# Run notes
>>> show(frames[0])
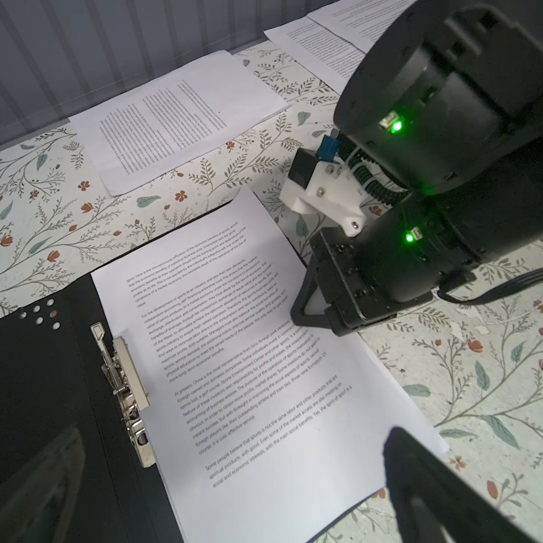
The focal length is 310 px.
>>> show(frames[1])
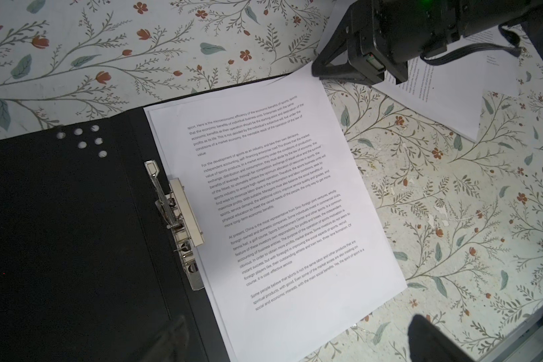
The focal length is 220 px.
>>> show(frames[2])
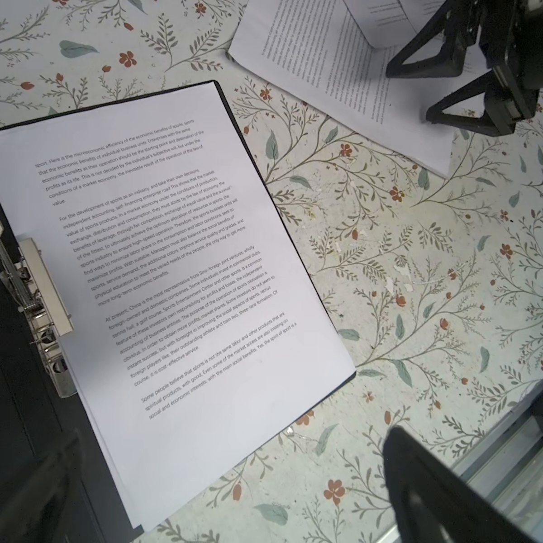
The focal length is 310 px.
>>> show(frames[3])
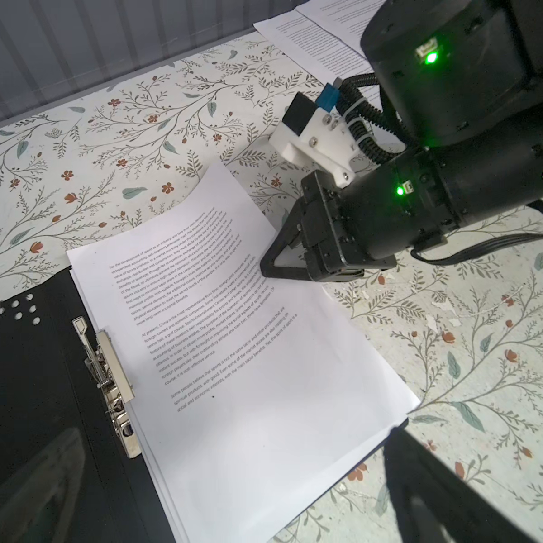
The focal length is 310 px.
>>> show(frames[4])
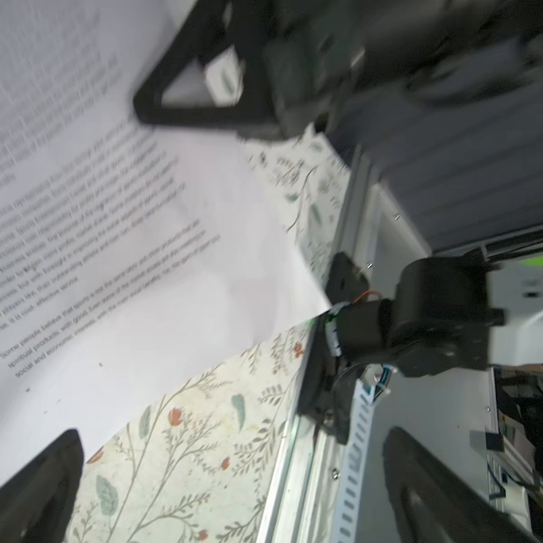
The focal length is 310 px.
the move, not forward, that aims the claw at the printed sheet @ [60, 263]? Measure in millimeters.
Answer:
Just 98 mm to the left and 12 mm up.
